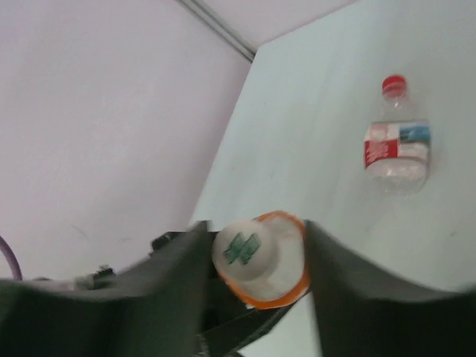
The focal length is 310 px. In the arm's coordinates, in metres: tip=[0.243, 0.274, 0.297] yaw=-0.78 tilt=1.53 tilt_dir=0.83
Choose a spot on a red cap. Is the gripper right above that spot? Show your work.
Red cap: pixel (394, 83)
Where the gripper would land: (471, 322)
Offset right in the image ~ 0.031 m, ignoring height (the point only appears left of the landing spot because of the viewpoint)
Offset up in the image ~ 0.304 m
Image right, in the arm's axes = (cos(yaw), sin(yaw)) = (cos(-0.78), sin(-0.78)) = (0.711, -0.703)
Image up, in the arm's axes = (-sin(yaw), cos(yaw)) = (0.703, 0.711)
Move = offset right * image right + offset up * image up = 0.031 * (0.711, -0.703) + 0.304 * (0.703, 0.711) = (0.236, 0.194) m
New position = tip + move = (0.243, 0.274) + (0.236, 0.194) = (0.479, 0.468) m
Length of the move = sqrt(0.236**2 + 0.194**2) = 0.306 m
Lined up (within 0.02 m)? 0.306 >= 0.02, so no
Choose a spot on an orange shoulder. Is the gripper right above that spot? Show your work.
Orange shoulder: pixel (286, 287)
Where the gripper would land: (471, 322)
Offset right in the image ~ -0.026 m
Offset up in the image ~ -0.011 m, ignoring height (the point only appears above the landing spot because of the viewpoint)
Image right, in the arm's axes = (cos(yaw), sin(yaw)) = (cos(-0.78), sin(-0.78)) = (0.711, -0.703)
Image up, in the arm's axes = (-sin(yaw), cos(yaw)) = (0.703, 0.711)
Move = offset right * image right + offset up * image up = -0.026 * (0.711, -0.703) + (-0.011) * (0.703, 0.711) = (-0.026, 0.010) m
New position = tip + move = (0.243, 0.274) + (-0.026, 0.010) = (0.217, 0.284) m
Length of the move = sqrt((-0.026)**2 + 0.010**2) = 0.028 m
Lined up (within 0.02 m)? 0.028 >= 0.02, so no
